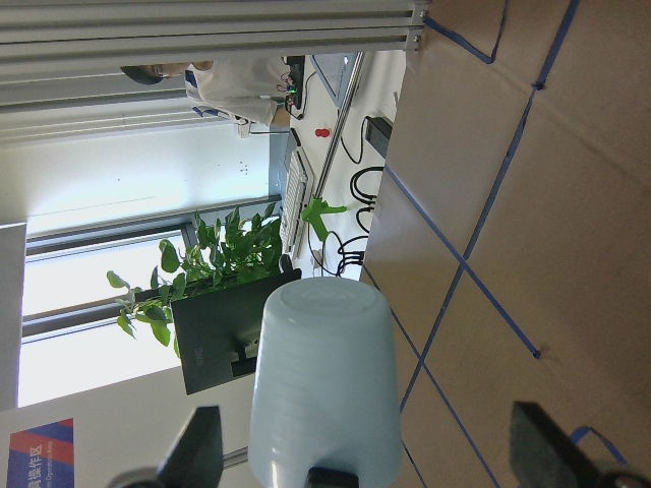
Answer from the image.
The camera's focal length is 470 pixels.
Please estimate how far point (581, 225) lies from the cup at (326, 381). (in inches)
14.0

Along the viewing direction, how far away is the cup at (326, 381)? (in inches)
8.3

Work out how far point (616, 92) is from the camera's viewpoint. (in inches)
15.6

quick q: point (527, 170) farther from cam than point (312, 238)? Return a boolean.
false

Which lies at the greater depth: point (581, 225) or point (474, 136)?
point (474, 136)

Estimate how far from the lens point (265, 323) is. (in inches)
9.1

